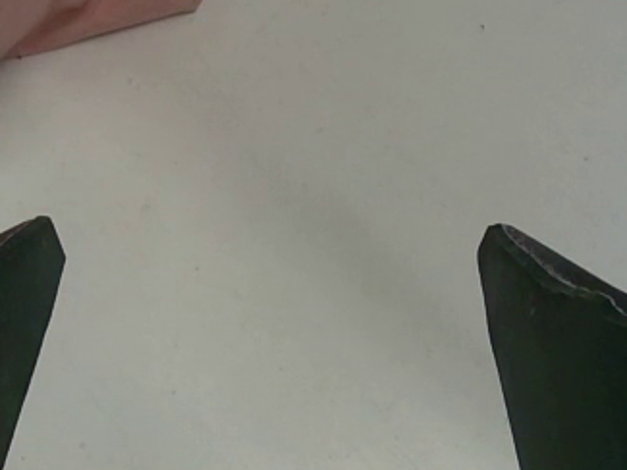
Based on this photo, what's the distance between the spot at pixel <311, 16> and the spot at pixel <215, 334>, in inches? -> approx. 11.9 in
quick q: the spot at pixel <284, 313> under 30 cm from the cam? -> no
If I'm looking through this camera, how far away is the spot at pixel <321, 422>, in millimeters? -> approx. 504 mm
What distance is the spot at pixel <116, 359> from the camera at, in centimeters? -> approx. 52.5 cm
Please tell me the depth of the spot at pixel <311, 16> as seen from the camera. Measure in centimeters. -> approx. 66.4 cm
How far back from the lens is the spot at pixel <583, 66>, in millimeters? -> approx. 635 mm
